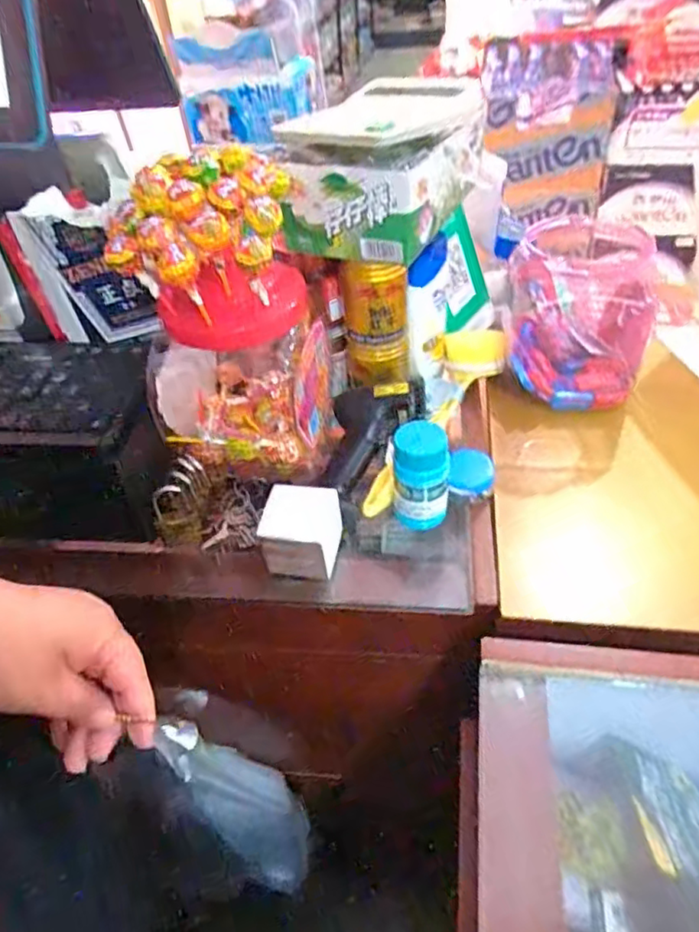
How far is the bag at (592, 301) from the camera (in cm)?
61.4
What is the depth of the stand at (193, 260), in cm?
46.7
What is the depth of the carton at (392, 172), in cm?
56.1
